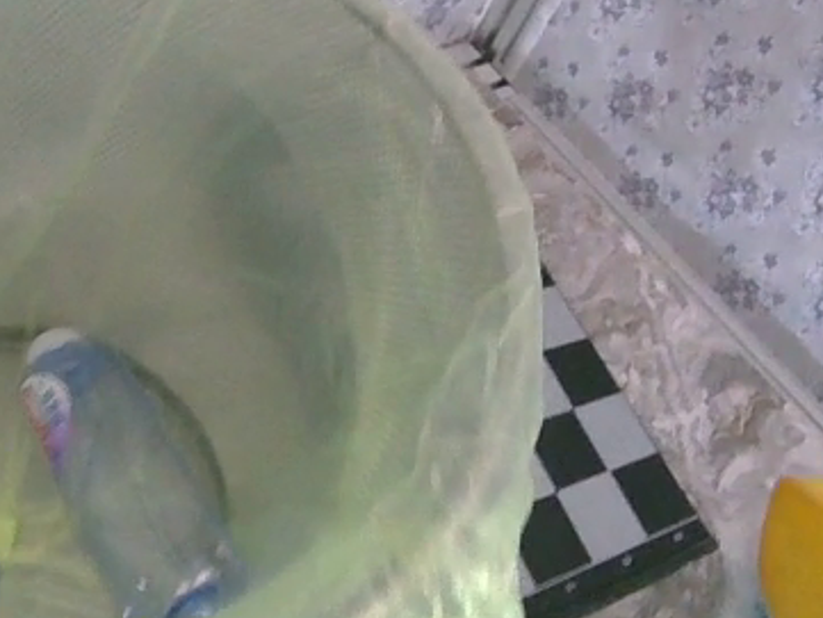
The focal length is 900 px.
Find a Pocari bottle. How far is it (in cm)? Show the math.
Pixel: (147, 521)
Endpoints: (69, 506), (176, 445)
Span in the image = sqrt((176 - 69)^2 + (506 - 445)^2) = 123 px
True span: about 5.6 cm
Distance = focal length * true span / span in the image = 900 * 5.6 / 123 = 41.0 cm
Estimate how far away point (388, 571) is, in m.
0.179
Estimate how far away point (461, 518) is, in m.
0.186
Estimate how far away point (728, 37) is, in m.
0.683
